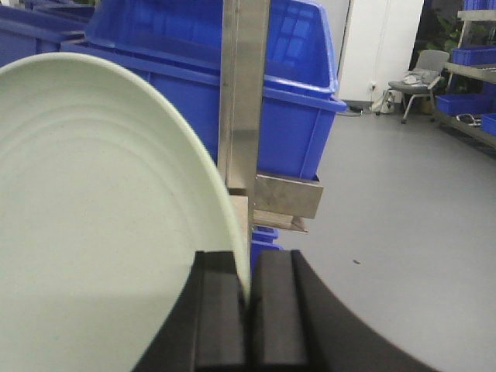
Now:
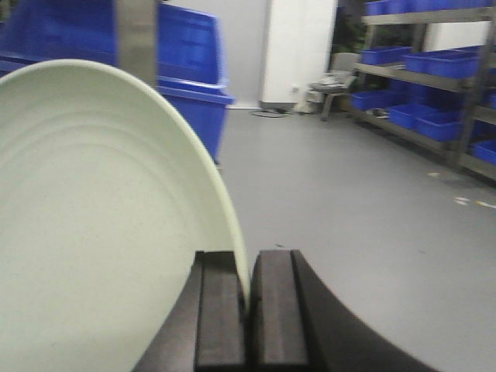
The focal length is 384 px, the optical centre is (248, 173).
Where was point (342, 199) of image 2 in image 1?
[424, 214]
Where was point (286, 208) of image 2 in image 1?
[359, 218]
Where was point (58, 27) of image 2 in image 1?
[150, 14]
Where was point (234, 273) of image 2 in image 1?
on the gripper
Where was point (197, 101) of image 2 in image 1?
[301, 106]
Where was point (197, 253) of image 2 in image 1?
on the gripper
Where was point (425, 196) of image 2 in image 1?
out of view
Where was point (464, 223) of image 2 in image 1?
out of view
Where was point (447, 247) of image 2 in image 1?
out of view
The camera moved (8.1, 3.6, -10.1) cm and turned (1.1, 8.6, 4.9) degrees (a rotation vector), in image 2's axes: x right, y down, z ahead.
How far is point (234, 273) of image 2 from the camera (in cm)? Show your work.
In image 1: it moves with the camera, so can't triangulate
Depth by eye ≈ 10.4 cm
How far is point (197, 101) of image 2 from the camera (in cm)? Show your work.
In image 1: (301, 106)
Lens distortion: small
Corrected for the turn = (301, 106) rotated by (-1.1, -8.6, -4.9) degrees = (238, 112)
Shift in x = 238 - 197 = 41 px
Pixels from centre = 238 - 248 = -10 px
Depth = (focal length × move right - pixels from centre × move ahead) / shift = (384 × 8.1 - (-10) × (-10.1)) / 41 = (3110.4 - 101) / 41 = 3009.4 / 41 = 73.4 cm
